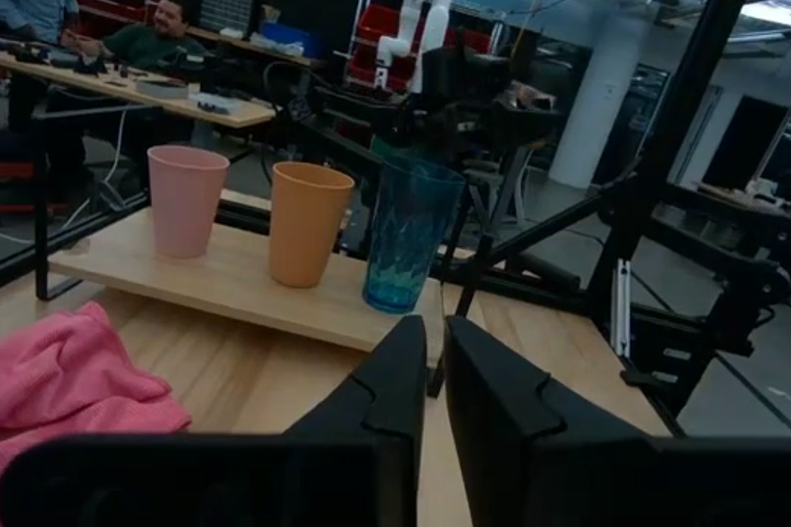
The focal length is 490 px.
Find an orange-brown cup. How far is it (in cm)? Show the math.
Pixel: (310, 222)
Edges: (307, 287), (313, 164)
Size in pixels = sqrt((313 - 307)^2 + (287 - 164)^2) = 123 px
True size ≈ 13.6 cm
Distance = focal length * true size / size in pixels = 490 * 13.6 / 123 = 54.2 cm
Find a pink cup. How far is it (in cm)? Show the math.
Pixel: (189, 201)
Edges: (188, 146), (188, 257)
Size in pixels = 257 - 146 = 111 px
True size ≈ 12.6 cm
Distance = focal length * true size / size in pixels = 490 * 12.6 / 111 = 55.6 cm
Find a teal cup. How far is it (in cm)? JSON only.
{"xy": [410, 234], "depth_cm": 50.8}
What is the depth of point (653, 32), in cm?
438.6
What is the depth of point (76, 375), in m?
0.350
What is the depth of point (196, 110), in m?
1.749
